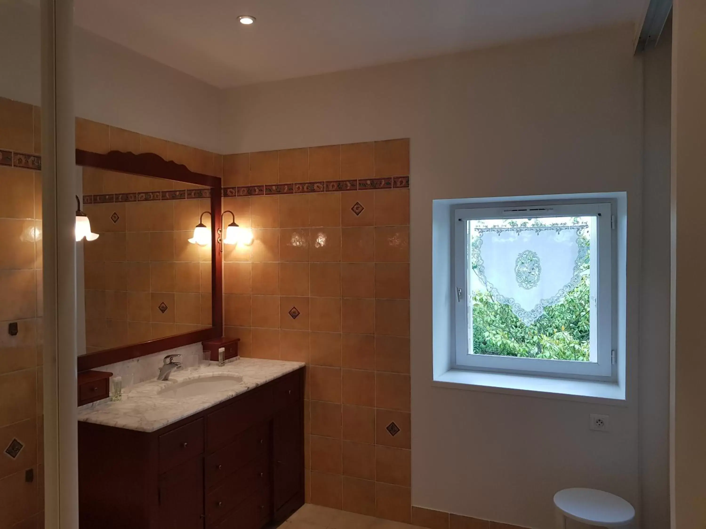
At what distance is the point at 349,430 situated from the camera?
3.02m

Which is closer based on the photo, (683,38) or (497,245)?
(683,38)

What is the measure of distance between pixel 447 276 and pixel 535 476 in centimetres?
117

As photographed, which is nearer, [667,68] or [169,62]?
[667,68]

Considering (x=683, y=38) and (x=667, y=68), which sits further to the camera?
(x=667, y=68)

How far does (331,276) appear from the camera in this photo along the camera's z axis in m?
3.04

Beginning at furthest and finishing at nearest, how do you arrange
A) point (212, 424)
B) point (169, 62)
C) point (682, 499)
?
1. point (169, 62)
2. point (212, 424)
3. point (682, 499)

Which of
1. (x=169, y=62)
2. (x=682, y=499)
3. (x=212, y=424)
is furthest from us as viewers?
(x=169, y=62)

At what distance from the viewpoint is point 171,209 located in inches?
114

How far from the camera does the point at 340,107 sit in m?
3.02

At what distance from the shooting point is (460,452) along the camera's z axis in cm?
277

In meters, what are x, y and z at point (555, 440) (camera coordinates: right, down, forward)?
(1.03, 0.90, 2.58)

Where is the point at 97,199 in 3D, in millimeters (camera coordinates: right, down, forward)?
(-1218, -311, 2426)

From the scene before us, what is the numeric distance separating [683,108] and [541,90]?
4.91ft

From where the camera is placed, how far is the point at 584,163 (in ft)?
8.24

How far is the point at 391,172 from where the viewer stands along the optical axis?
289 cm

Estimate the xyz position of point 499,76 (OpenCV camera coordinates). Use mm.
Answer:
(766, -982, 2660)

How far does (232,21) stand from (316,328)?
67.6 inches

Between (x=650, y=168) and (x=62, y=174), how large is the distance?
242cm

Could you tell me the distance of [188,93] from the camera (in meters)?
3.07

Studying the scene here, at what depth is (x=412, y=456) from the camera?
2.87 metres

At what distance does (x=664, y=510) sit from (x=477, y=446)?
0.88 metres

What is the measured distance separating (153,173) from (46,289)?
5.68 feet
